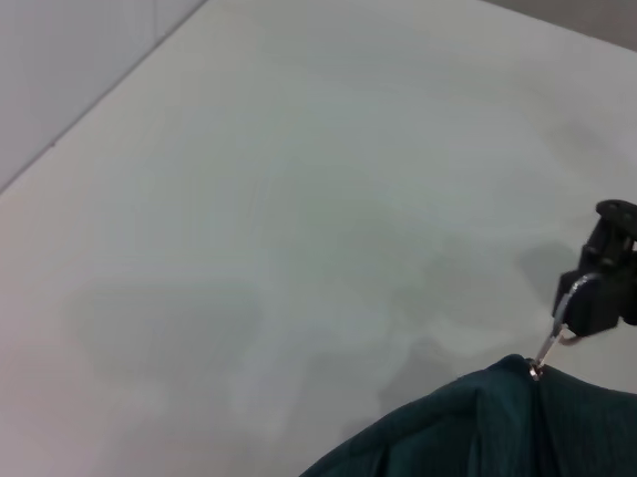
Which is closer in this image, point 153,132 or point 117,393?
point 117,393

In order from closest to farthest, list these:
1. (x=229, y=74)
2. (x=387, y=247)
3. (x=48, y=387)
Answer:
(x=48, y=387) → (x=387, y=247) → (x=229, y=74)

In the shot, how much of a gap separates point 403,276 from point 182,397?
0.521 ft

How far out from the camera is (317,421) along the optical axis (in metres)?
0.355

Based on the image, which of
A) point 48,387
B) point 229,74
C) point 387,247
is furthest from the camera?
point 229,74

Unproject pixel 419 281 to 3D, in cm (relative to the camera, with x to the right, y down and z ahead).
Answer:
(6.4, 2.7, 42.8)

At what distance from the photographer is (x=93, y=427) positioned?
33.1 cm

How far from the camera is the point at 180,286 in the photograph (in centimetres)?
39.4

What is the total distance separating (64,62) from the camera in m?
0.418

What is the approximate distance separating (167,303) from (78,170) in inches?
4.69

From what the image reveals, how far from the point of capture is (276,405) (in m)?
0.356

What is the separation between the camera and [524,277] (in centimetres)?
44.6

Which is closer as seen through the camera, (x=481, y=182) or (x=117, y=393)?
(x=117, y=393)

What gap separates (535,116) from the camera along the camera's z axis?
56.5 centimetres

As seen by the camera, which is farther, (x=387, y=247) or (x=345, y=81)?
(x=345, y=81)

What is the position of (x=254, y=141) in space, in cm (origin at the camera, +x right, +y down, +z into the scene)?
(-4.6, -7.1, 48.6)

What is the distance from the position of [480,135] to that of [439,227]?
113 mm

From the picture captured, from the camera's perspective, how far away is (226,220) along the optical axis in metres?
0.433

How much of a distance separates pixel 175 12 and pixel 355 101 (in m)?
0.160

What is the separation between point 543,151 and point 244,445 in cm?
33.8

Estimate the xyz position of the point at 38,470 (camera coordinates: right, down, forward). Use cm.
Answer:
(-13.0, 10.8, 31.4)

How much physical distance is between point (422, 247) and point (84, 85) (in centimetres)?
25.1

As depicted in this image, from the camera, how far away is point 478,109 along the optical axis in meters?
0.558
